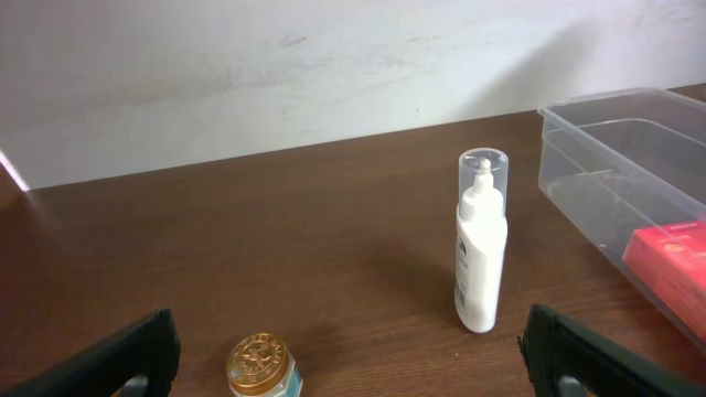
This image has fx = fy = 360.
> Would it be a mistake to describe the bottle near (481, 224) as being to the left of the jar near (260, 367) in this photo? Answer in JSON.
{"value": "yes"}
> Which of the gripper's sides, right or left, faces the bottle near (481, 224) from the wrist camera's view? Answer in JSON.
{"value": "right"}
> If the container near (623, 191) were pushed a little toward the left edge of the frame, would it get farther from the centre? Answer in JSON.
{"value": "no"}
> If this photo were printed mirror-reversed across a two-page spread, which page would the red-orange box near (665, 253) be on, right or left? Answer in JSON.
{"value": "left"}
